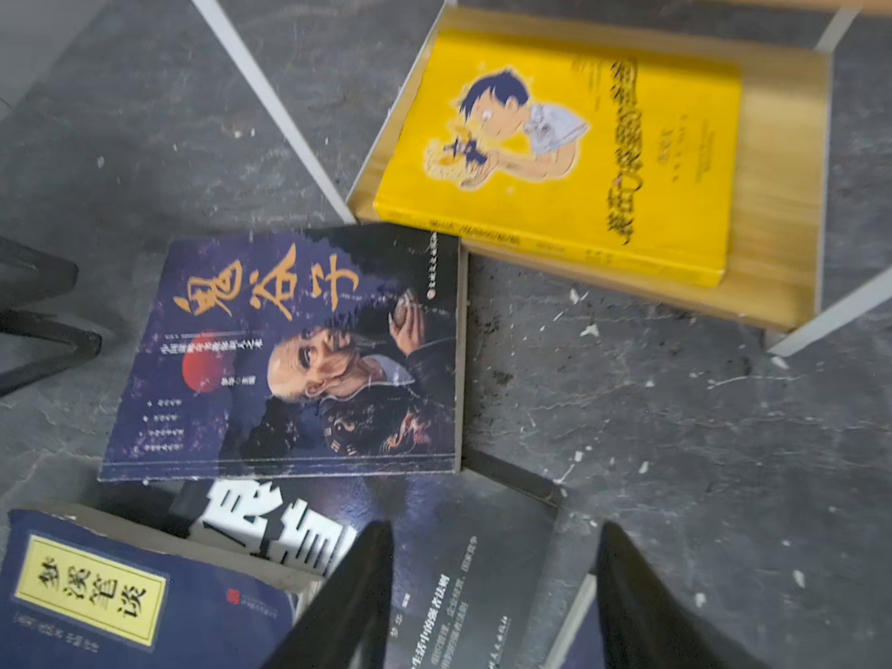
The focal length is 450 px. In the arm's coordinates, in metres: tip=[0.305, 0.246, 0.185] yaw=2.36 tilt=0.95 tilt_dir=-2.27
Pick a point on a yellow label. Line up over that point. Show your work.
Yellow label: pixel (90, 598)
Spot straight below the gripper: (533, 537)
Offset right in the picture ≈ -0.229 m
Offset up in the picture ≈ -0.030 m
Picture right, in the arm's axes = (cos(yaw), sin(yaw)) = (cos(2.36), sin(2.36)) = (-0.710, 0.704)
Picture up, in the arm's axes = (-sin(yaw), cos(yaw)) = (-0.704, -0.710)
Move = offset right × picture right + offset up × picture up = -0.229 × (-0.710, 0.704) + (-0.030) × (-0.704, -0.710) = (0.184, -0.140) m
Target = tip + move = (0.305, 0.246) + (0.184, -0.140) = (0.489, 0.106) m
Distance to move = √(0.184² + (-0.140)²) = 0.231 m
Lined up to begin with (within 0.02 m)? 0.231 ≥ 0.02, so no
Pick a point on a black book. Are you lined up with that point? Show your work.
Black book: pixel (477, 550)
Spot straight below the gripper: (533, 537)
Offset right in the picture ≈ -0.028 m
Offset up in the picture ≈ -0.006 m
Picture right, in the arm's axes = (cos(yaw), sin(yaw)) = (cos(2.36), sin(2.36)) = (-0.710, 0.704)
Picture up, in the arm's axes = (-sin(yaw), cos(yaw)) = (-0.704, -0.710)
Move = offset right × picture right + offset up × picture up = -0.028 × (-0.710, 0.704) + (-0.006) × (-0.704, -0.710) = (0.024, -0.015) m
Target = tip + move = (0.305, 0.246) + (0.024, -0.015) = (0.329, 0.231) m
Distance to move = √(0.024² + (-0.015)²) = 0.028 m
Lined up (within 0.02 m)? 0.028 ≥ 0.02, so no
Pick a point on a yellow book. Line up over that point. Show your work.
Yellow book: pixel (573, 156)
Spot straight below the gripper: (533, 537)
Offset right in the picture ≈ 0.032 m
Offset up in the picture ≈ 0.198 m
Picture right, in the arm's axes = (cos(yaw), sin(yaw)) = (cos(2.36), sin(2.36)) = (-0.710, 0.704)
Picture up, in the arm's axes = (-sin(yaw), cos(yaw)) = (-0.704, -0.710)
Move = offset right × picture right + offset up × picture up = 0.032 × (-0.710, 0.704) + 0.198 × (-0.704, -0.710) = (-0.162, -0.118) m
Target = tip + move = (0.305, 0.246) + (-0.162, -0.118) = (0.143, 0.128) m
Distance to move = √((-0.162)² + (-0.118)²) = 0.200 m
Lined up to begin with (within 0.02 m)? 0.200 ≥ 0.02, so no
